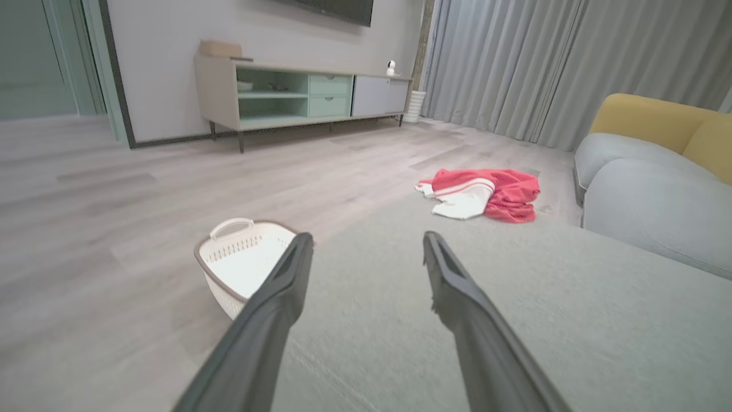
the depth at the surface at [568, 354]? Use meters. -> 0.24 m.
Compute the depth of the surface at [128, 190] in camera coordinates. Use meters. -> 1.15 m.
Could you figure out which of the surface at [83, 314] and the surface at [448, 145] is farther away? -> The surface at [448, 145].
